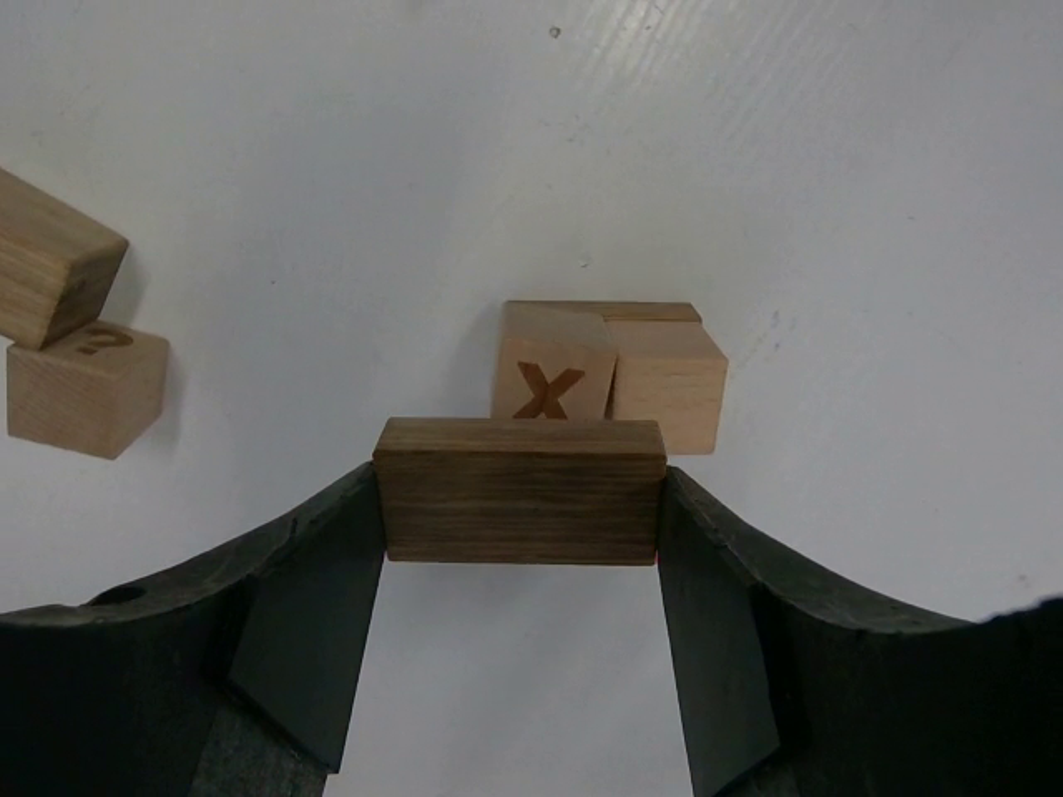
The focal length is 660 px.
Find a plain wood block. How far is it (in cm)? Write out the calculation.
Position in the image: (474, 490)
Edges: (379, 490), (659, 493)
Apparent size = √((659 − 379)² + (493 − 490)²) = 280 px
Real size ≈ 5.8 cm
Depth = focal length × real size / apparent size = 660 × 5.8 / 280 = 13.7 cm
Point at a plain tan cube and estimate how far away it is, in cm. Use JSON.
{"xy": [670, 381], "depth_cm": 17.2}
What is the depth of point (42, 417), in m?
0.186
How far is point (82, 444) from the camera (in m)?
0.191
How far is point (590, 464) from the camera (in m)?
0.130
